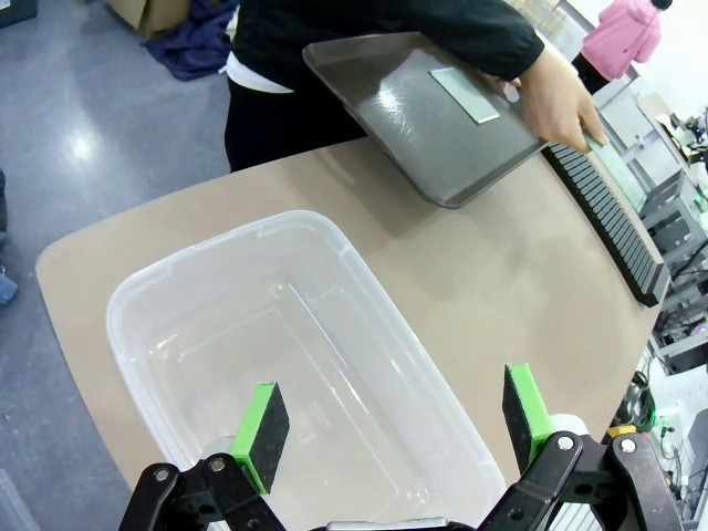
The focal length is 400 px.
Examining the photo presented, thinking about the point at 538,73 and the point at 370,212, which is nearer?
the point at 538,73

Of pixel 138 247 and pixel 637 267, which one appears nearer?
pixel 138 247

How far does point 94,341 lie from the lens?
1.026 ft

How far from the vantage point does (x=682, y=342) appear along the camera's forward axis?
6.915 ft

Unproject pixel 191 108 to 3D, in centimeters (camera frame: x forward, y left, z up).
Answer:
(158.9, 72.4, 72.3)

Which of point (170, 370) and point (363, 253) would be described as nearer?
point (170, 370)

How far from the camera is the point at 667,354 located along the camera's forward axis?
87.02 inches

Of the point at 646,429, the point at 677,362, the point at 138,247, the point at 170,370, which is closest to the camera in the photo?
the point at 170,370

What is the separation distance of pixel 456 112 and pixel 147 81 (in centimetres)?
164.4

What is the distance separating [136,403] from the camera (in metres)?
0.22

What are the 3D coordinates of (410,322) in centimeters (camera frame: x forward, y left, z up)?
(46.2, -6.6, -5.9)

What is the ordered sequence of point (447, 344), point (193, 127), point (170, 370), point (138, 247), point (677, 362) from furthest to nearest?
point (677, 362)
point (193, 127)
point (447, 344)
point (138, 247)
point (170, 370)

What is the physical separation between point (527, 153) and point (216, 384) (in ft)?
1.83

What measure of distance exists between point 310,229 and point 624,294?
2.316 ft

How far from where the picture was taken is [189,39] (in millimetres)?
1655

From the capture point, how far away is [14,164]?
1.14 meters

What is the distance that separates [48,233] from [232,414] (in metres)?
1.28

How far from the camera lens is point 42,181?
117.9 cm

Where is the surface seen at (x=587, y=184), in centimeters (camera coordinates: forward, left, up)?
(78.2, -52.3, 19.6)

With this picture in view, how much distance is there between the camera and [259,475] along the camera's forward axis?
10.3 cm

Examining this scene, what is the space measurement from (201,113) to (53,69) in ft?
2.84

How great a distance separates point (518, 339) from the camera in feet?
1.72

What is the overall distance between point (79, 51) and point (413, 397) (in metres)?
2.21
